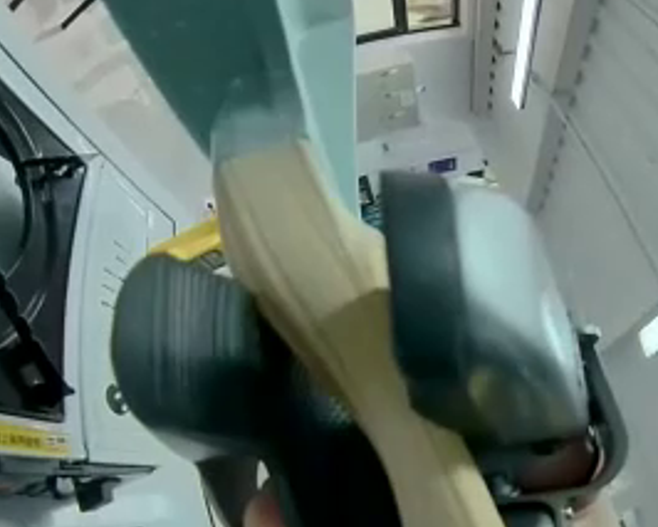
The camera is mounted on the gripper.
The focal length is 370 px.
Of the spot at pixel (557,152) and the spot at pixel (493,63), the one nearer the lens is the spot at pixel (557,152).
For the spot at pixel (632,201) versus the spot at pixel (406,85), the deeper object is the spot at pixel (406,85).
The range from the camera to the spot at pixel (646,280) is 7.2 ft.
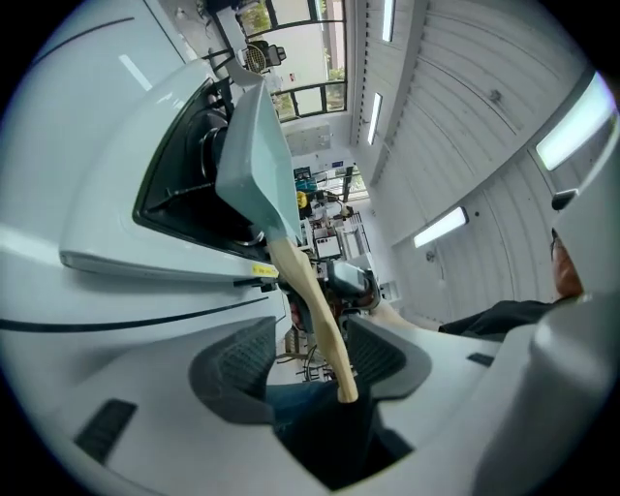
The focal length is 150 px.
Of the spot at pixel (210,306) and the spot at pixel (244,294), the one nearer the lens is the spot at pixel (210,306).
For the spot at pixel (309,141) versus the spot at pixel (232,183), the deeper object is the spot at pixel (309,141).
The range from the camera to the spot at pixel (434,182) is 6.1 ft.
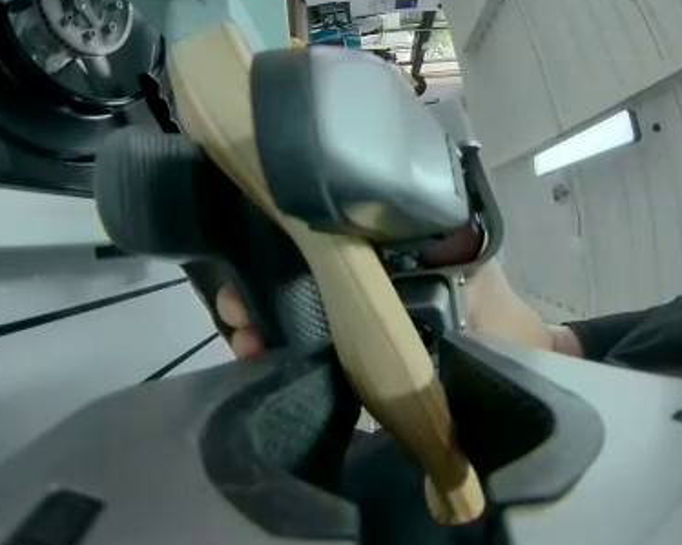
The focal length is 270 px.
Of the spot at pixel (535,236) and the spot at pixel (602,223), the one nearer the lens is the spot at pixel (602,223).
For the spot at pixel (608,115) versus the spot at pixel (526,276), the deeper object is the spot at pixel (526,276).
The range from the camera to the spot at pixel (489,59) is 8.5 ft.
